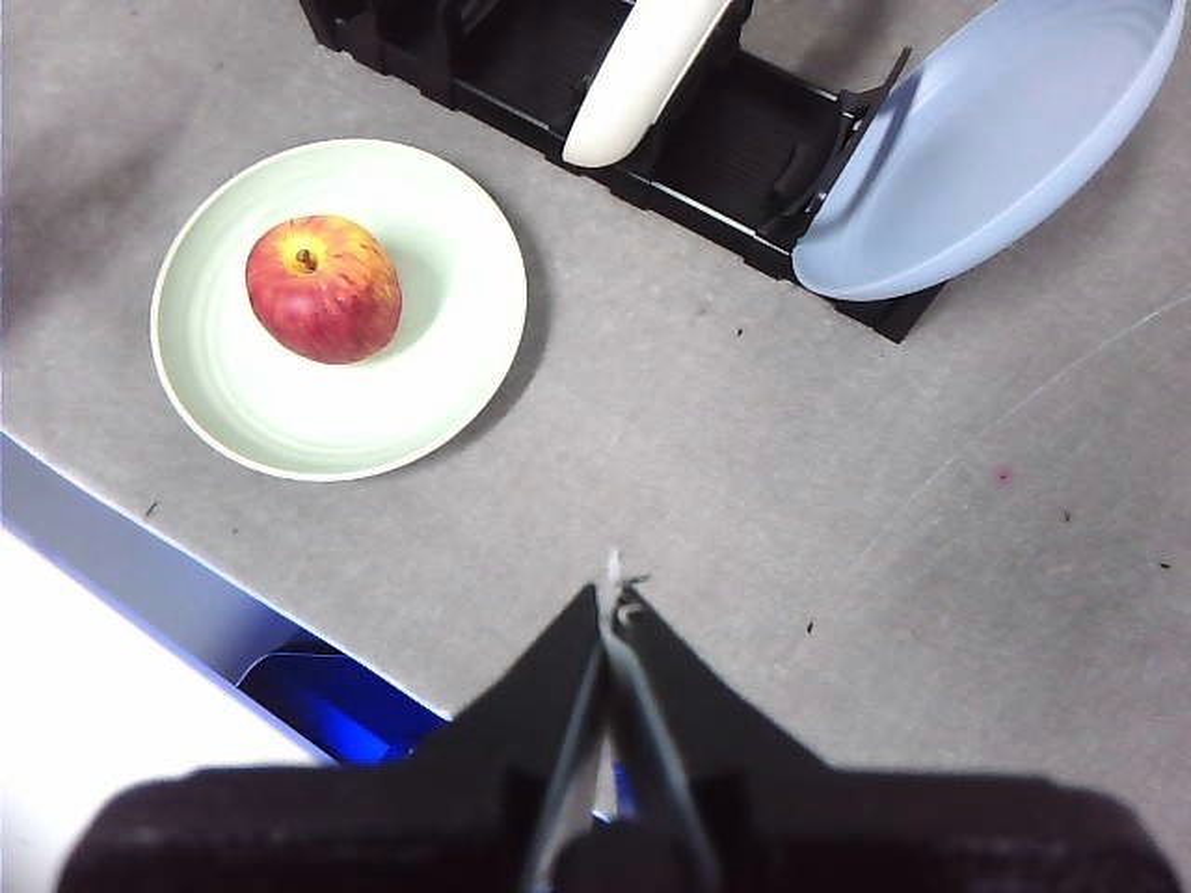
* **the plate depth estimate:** 18.4 inches
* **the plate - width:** 7.7 inches
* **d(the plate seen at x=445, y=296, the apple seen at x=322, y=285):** 3.2 inches
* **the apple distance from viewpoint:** 15.8 inches
